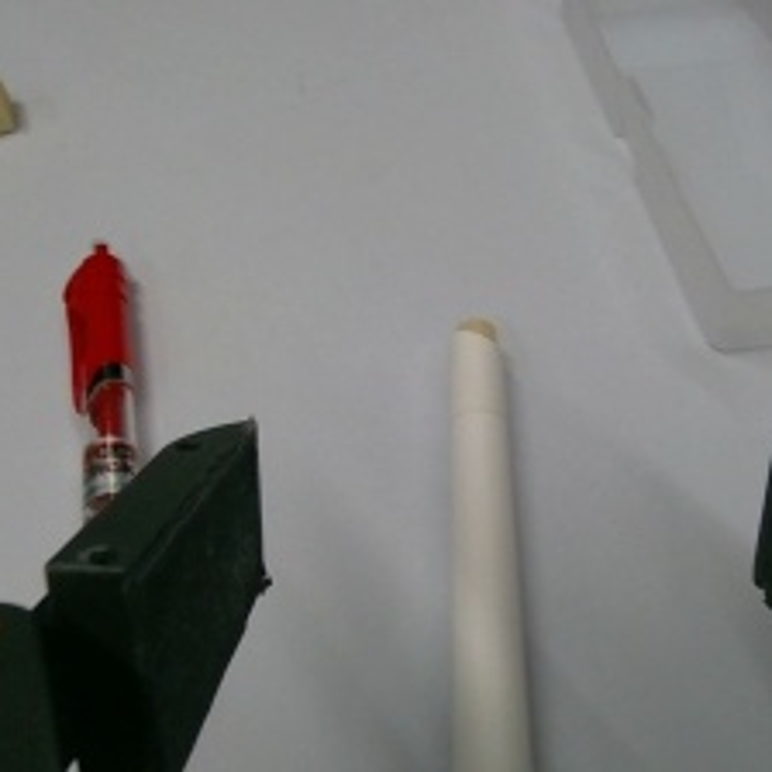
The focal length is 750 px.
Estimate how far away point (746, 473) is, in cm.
16.1
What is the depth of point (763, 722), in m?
0.130
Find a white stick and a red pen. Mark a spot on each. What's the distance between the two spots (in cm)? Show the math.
White stick: at (491, 684), depth ≈ 12.9 cm
Red pen: at (94, 294), depth ≈ 19.5 cm
Difference in the image plane ≈ 12.5 cm
Depth difference = 19.5 - 12.9 = 6.6 cm
Total distance = √(difference in the image plane² + depth difference²) = √(12.5² + 6.6²) = 14.1 cm
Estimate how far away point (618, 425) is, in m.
0.170
